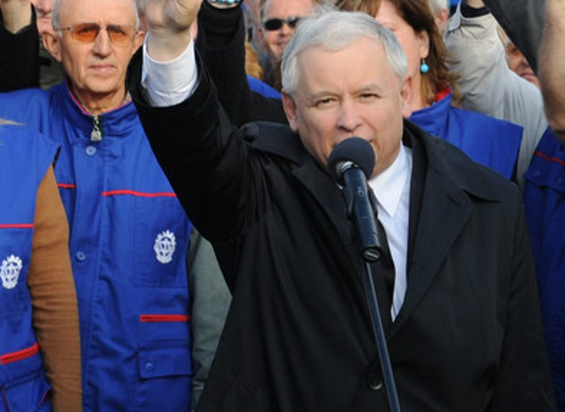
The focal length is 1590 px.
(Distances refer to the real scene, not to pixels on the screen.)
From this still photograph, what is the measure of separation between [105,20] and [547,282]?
1.59 meters

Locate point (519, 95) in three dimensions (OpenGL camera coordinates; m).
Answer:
(0.83, 0.38, -5.50)

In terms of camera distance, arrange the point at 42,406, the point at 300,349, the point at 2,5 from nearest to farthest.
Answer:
1. the point at 300,349
2. the point at 42,406
3. the point at 2,5

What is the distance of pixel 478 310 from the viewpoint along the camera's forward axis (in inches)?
143

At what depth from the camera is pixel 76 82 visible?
501cm

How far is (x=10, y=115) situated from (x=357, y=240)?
238 cm

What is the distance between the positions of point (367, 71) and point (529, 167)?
57.8 inches

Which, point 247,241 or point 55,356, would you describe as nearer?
point 247,241

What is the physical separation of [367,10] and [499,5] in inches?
20.4

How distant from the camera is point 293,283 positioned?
3.61 meters

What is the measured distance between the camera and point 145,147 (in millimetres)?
4942

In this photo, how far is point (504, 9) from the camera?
4571 mm

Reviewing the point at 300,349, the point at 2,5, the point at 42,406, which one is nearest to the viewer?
the point at 300,349

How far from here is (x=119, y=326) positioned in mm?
4834

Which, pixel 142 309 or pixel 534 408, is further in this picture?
pixel 142 309

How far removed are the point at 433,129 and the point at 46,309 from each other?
1.31 m

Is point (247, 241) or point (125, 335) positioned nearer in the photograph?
point (247, 241)

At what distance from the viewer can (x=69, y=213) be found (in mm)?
4925

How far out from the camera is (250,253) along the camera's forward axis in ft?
11.9

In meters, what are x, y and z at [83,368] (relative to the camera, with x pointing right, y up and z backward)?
(-0.60, -0.49, -4.83)

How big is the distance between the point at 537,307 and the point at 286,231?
2.17 ft

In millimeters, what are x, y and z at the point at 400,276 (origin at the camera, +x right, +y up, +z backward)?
(270, -160, -3641)

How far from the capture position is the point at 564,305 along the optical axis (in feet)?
15.2
